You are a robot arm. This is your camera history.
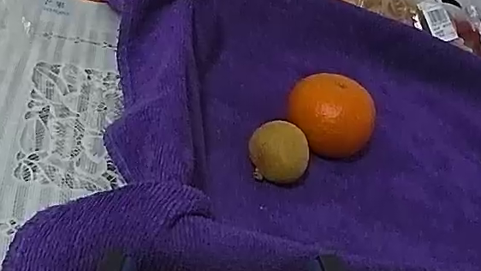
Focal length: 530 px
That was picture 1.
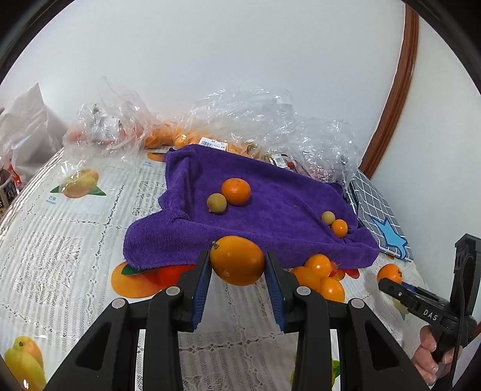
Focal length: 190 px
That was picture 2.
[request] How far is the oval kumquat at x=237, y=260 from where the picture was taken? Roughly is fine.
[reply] 11 centimetres
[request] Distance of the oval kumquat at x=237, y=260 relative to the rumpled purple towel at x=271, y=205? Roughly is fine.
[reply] 20 centimetres
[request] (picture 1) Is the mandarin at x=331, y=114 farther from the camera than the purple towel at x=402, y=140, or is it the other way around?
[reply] the purple towel
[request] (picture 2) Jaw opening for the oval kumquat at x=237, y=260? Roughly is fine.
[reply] 4 centimetres
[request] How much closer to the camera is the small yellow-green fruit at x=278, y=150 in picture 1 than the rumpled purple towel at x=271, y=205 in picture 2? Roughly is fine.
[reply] 9 centimetres
